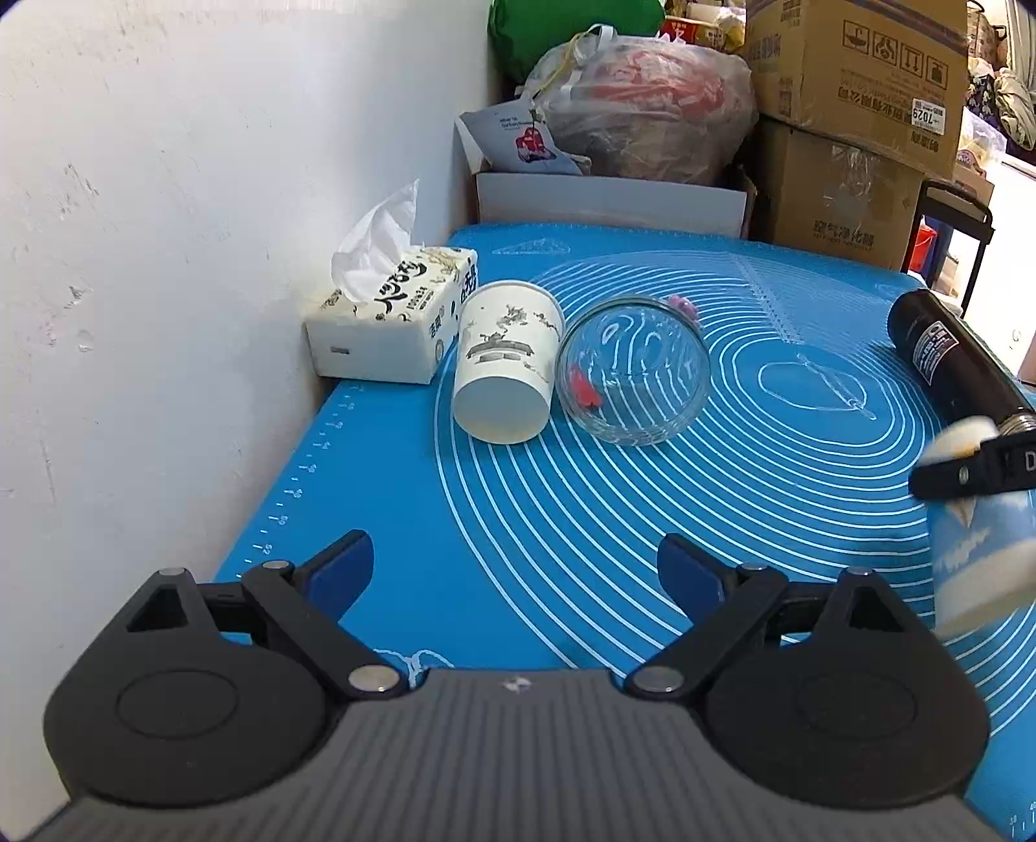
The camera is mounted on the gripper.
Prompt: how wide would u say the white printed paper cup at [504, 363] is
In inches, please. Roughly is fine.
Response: Roughly 2 in.

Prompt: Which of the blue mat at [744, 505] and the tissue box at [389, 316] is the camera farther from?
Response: the tissue box

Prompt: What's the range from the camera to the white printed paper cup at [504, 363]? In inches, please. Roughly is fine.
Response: 10 in or so.

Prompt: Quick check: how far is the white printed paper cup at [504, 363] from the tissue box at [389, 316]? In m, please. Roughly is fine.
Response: Roughly 0.09 m in a straight line.

